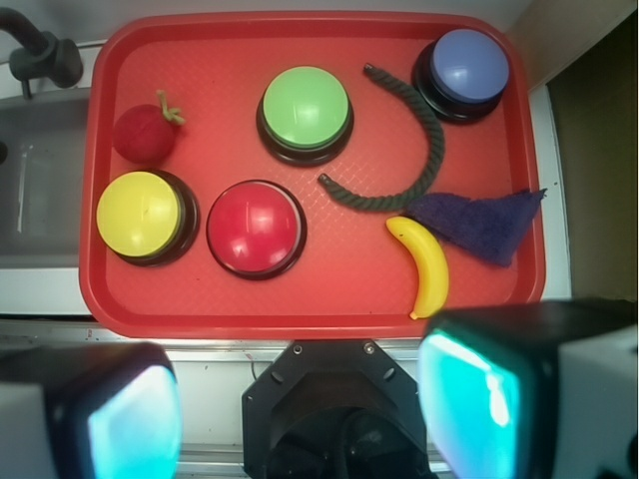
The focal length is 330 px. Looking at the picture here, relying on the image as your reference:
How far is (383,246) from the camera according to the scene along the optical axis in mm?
293

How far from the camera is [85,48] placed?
0.318 meters

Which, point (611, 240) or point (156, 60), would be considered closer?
point (611, 240)

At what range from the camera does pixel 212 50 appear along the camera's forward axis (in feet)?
1.025

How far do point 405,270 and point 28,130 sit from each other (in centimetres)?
39.3

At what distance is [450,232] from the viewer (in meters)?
0.287

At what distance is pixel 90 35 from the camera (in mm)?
314

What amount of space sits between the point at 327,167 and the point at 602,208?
246 mm

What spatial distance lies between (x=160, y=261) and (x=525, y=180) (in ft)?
1.106

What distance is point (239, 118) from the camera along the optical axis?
30.5 cm

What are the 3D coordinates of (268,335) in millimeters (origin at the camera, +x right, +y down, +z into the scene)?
(-29, 76, 274)

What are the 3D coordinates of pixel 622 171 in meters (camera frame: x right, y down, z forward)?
(0.263, -0.060, 0.244)

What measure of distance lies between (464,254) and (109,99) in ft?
1.192

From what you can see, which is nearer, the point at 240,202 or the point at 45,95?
the point at 240,202

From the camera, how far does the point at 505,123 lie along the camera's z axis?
1.010ft

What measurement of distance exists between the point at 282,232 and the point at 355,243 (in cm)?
7.0

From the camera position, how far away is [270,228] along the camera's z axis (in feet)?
0.865

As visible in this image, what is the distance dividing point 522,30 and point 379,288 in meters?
0.290

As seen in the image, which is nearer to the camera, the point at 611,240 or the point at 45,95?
the point at 611,240

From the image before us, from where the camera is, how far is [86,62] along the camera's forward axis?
31.5cm

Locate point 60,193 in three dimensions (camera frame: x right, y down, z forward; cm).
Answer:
(-23.2, -4.9, 30.0)
